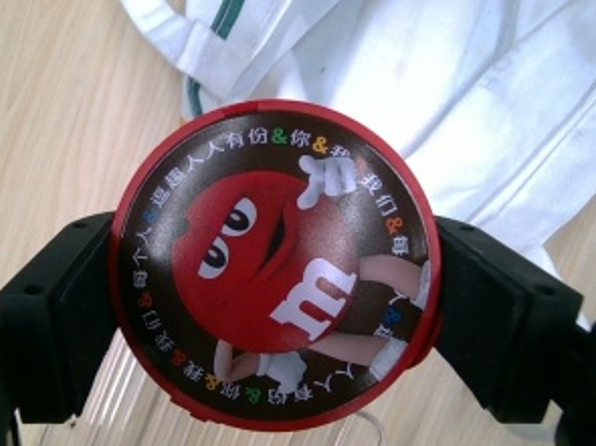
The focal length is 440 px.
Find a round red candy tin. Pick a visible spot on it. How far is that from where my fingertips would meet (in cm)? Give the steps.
Where the fingertips would meet: at (279, 249), depth ≈ 11.2 cm
Round red candy tin: at (273, 247), depth ≈ 7.6 cm
Forward = object depth − fingertip depth = 7.6 − 11.2 = -3.6 cm
Right of the fingertips ≈ -0.4 cm
Down from the fingertips ≈ -0.1 cm
Straight-line distance = √(forward² + right² + down²) = √((-3.6)² + (-0.4)² + (-0.1)²) = 3.6 cm
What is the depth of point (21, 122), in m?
0.320
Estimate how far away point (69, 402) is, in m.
0.065
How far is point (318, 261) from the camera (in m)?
0.076
